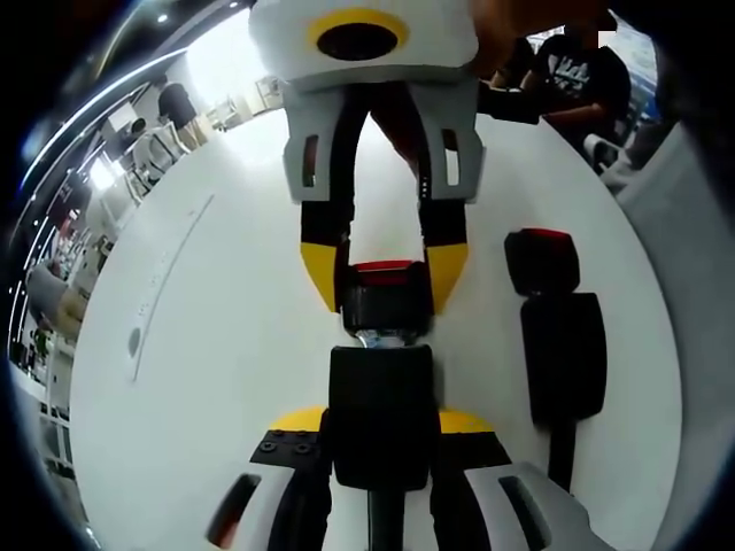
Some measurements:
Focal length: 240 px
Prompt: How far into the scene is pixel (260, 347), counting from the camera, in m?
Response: The camera is 0.159 m from pixel (260, 347).

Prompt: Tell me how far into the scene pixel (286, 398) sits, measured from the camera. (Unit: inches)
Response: About 5.5 in.

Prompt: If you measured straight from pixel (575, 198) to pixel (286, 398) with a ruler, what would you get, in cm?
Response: I get 32.8 cm.

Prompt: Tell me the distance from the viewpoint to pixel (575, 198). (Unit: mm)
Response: The camera is 188 mm from pixel (575, 198).

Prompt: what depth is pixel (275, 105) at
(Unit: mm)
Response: The camera is 2973 mm from pixel (275, 105).

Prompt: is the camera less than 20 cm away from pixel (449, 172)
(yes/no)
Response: yes

